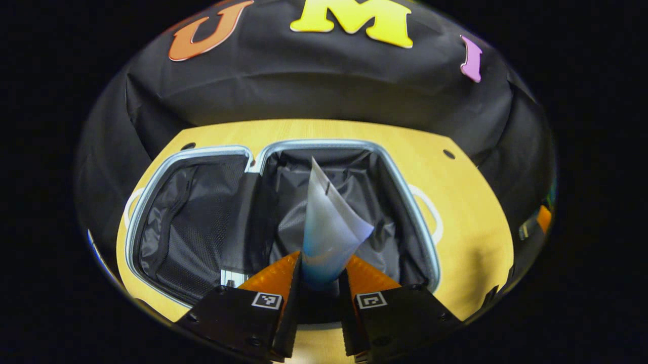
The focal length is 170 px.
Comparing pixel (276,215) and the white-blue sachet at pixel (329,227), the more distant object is pixel (276,215).
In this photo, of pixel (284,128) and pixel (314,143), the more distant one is pixel (284,128).
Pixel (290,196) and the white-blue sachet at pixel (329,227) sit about 19.0 cm from each other.
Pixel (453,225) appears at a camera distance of 25.0 cm.
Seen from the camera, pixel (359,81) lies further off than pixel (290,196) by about 8.2 cm.
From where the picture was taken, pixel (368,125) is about 46.5 cm away.
